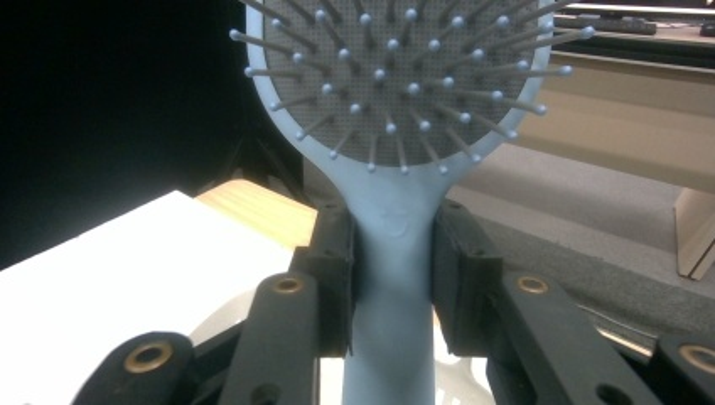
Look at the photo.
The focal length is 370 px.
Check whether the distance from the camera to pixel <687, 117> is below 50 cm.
nope
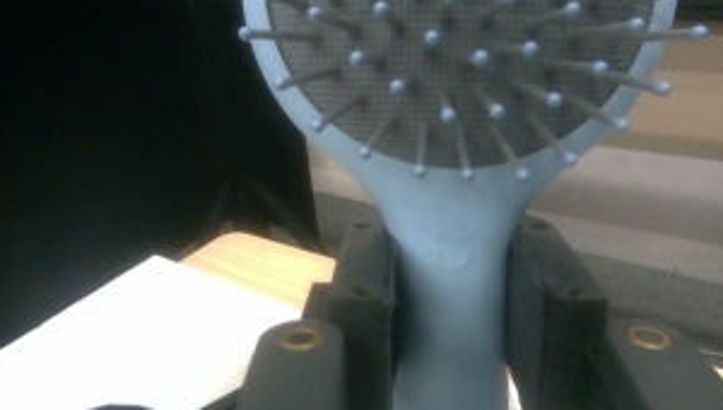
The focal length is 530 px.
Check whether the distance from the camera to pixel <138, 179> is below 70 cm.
nope
